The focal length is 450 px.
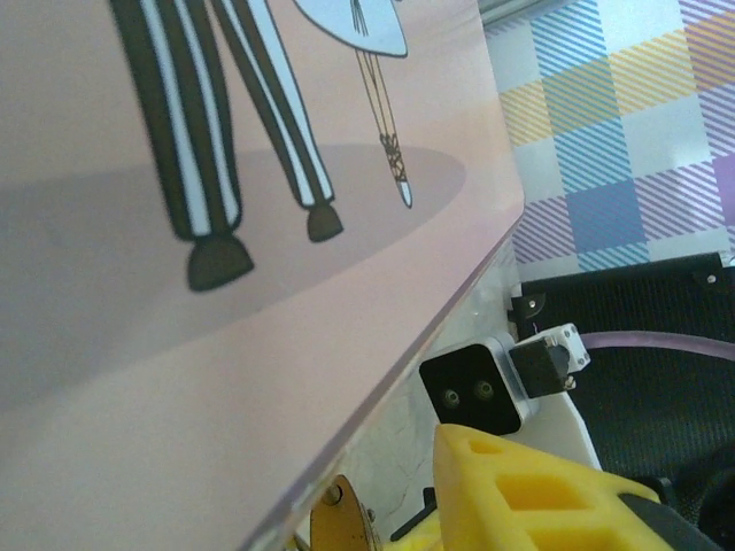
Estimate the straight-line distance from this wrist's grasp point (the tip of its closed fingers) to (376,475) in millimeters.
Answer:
128

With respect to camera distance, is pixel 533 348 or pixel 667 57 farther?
pixel 667 57

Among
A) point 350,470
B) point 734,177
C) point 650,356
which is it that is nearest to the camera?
point 350,470

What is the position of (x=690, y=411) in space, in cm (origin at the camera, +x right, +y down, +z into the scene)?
(31.2, 12.7, 42.2)

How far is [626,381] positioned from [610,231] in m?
0.26

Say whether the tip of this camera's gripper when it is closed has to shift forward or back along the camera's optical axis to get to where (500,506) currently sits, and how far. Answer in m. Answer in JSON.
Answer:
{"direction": "back", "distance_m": 0.033}

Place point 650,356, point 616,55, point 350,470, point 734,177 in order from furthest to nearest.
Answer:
point 616,55, point 734,177, point 650,356, point 350,470

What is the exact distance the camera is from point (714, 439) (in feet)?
1.36

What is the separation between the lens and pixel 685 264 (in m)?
0.42

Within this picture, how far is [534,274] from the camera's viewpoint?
26.71 inches

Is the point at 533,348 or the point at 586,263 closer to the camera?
the point at 533,348

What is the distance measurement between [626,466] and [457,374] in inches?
14.47

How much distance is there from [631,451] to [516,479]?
473mm

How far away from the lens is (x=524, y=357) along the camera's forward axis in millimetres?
194

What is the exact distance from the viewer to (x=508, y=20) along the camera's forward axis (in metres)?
0.68

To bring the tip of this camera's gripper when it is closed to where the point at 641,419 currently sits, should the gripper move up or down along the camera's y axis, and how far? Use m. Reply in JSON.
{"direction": "down", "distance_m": 0.106}

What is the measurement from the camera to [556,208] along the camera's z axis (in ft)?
2.17

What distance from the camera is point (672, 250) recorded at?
0.59m

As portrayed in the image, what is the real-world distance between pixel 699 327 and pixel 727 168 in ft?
0.92

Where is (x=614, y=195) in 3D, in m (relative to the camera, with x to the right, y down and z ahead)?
(0.355, -0.114, 0.625)

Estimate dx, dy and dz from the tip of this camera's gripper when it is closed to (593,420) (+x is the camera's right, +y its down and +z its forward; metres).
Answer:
(0.240, 0.114, 0.371)

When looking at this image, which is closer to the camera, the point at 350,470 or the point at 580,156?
the point at 350,470

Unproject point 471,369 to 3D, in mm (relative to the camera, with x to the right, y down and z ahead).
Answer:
(48, 40, 196)

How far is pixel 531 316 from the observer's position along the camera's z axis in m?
0.49

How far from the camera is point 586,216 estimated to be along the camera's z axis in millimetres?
643

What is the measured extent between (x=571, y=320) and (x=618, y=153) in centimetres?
29.9
